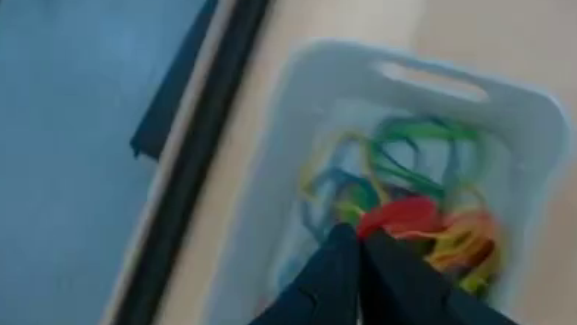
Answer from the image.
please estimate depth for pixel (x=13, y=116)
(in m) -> 1.183
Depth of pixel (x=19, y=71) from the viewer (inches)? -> 46.7
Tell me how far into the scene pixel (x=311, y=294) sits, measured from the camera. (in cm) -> 7.1
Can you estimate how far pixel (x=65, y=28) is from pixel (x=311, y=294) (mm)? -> 1252
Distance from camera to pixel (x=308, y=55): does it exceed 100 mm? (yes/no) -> Yes.
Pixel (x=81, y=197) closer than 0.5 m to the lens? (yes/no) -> No.
